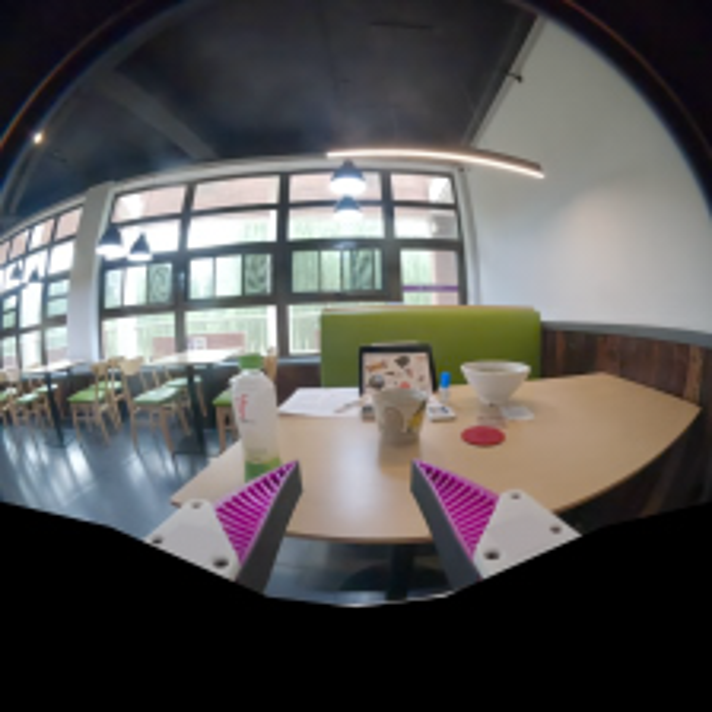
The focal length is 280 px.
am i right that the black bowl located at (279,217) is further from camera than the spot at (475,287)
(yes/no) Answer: No black bowl in view, so I can't say.
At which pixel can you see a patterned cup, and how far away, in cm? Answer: (398,411), 48.1 cm
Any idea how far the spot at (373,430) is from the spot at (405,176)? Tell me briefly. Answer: Best guess: 377.0 cm.
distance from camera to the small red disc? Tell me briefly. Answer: Around 48.3 cm.
